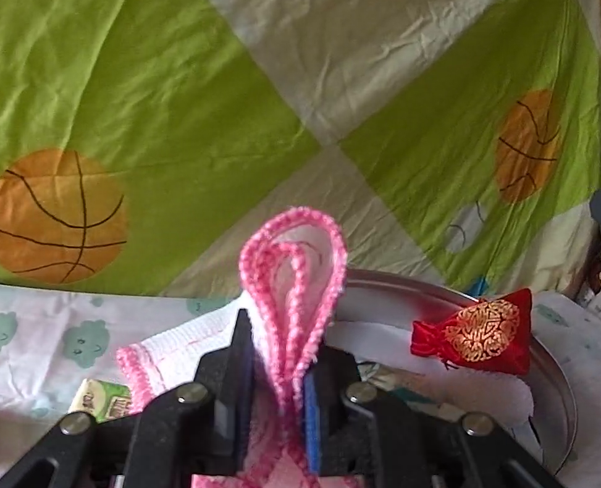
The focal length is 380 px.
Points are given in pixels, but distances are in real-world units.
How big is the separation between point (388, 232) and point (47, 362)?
0.372m

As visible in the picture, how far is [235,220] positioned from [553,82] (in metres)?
0.460

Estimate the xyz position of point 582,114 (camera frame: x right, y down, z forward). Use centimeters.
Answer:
(43.1, -18.7, 42.9)

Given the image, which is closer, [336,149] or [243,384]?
[243,384]

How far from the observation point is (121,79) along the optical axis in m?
0.250

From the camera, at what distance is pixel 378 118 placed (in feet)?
1.144

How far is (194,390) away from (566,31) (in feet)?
1.983

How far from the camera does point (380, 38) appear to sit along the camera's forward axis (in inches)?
12.13

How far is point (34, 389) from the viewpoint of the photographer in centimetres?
21.6

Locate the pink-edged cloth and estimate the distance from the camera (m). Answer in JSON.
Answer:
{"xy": [294, 286], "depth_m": 0.103}

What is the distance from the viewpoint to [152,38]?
9.65 inches

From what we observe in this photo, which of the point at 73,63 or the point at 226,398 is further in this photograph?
the point at 73,63

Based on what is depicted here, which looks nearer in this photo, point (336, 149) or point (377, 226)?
point (336, 149)

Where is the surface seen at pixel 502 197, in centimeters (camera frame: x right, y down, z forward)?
(27.0, -5.9, 44.8)

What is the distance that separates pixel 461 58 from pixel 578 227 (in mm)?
347

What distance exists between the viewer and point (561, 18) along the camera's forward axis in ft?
1.209

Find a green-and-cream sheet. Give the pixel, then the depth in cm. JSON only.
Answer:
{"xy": [165, 49], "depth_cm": 25.2}

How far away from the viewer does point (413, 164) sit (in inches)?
15.77

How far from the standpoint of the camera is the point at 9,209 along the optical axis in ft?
0.853

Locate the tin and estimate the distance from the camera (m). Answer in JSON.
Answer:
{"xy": [558, 397], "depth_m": 0.224}
